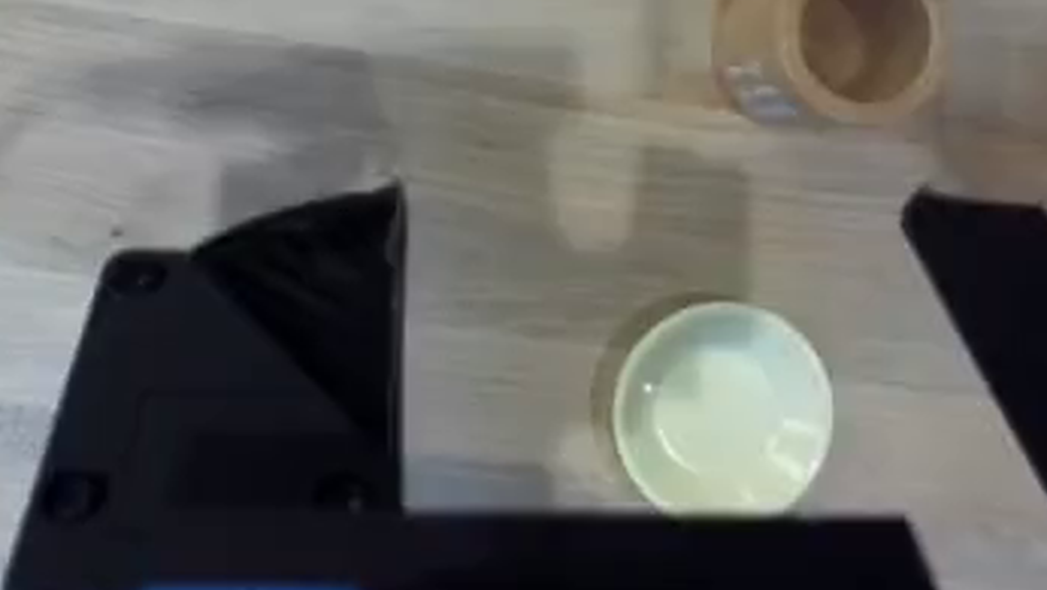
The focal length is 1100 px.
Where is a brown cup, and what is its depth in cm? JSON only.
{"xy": [854, 34], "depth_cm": 38.3}
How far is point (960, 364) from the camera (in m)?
0.406
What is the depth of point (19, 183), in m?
0.380
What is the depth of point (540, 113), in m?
0.395
